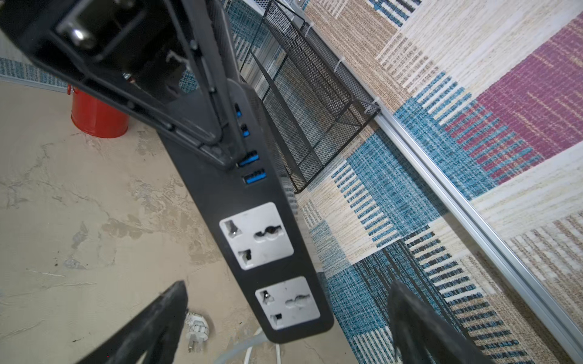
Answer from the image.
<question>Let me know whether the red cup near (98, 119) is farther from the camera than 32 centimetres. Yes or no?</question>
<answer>yes</answer>
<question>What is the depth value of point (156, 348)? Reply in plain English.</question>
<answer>Approximately 7.9 centimetres.</answer>
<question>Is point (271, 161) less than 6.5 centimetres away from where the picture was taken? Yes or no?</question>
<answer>no</answer>
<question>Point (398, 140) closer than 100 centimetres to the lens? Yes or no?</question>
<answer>yes</answer>
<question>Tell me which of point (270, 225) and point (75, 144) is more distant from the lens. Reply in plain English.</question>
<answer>That's point (75, 144).</answer>
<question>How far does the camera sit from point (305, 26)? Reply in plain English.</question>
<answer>Depth: 54.9 centimetres.</answer>
